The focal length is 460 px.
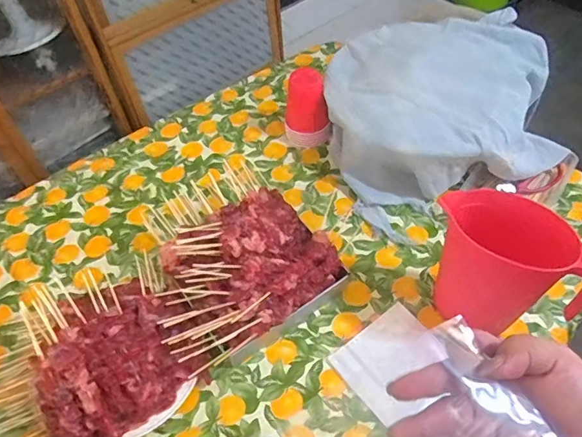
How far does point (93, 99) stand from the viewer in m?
1.263

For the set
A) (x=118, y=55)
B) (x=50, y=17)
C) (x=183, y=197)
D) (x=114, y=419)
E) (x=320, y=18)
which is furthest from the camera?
(x=320, y=18)

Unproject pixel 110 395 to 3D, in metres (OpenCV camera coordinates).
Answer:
(-0.232, 0.227, 0.602)

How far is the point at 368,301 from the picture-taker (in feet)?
2.509

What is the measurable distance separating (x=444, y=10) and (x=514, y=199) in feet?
4.294

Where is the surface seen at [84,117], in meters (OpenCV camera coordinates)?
(-0.560, -0.273, 1.278)

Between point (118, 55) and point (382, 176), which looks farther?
point (118, 55)

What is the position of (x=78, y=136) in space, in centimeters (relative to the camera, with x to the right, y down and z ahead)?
(-58.6, -22.7, 129.8)

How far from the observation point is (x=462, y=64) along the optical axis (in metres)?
0.871

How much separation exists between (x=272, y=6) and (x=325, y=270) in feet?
3.392

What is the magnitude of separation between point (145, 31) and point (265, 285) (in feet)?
2.791

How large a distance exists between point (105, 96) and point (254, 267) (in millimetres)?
818

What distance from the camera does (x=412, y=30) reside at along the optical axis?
3.064 ft

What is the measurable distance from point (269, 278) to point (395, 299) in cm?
21.7

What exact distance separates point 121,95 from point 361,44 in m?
0.691

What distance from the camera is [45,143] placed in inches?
48.98

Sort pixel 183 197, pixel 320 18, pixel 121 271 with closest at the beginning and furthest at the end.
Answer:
pixel 121 271 < pixel 183 197 < pixel 320 18

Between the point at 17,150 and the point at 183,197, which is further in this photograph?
the point at 17,150

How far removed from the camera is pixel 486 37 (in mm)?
935

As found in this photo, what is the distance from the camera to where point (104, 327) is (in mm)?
627

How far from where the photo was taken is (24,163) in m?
1.200

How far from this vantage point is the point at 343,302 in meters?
0.765

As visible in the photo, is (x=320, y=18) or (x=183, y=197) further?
(x=320, y=18)
